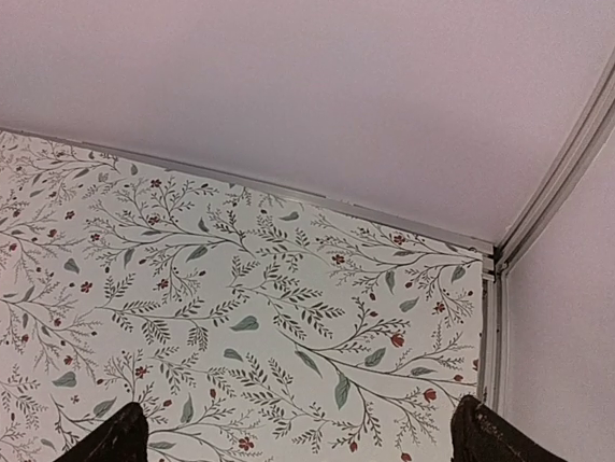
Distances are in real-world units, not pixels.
Distance (the spot at pixel column 71, row 213, the spot at pixel column 256, row 149): 30.2 centimeters
distance camera to the spot at pixel column 137, row 161: 55.7 centimeters
the spot at pixel column 256, row 149 vs the spot at pixel column 23, row 129 farther: the spot at pixel column 23, row 129
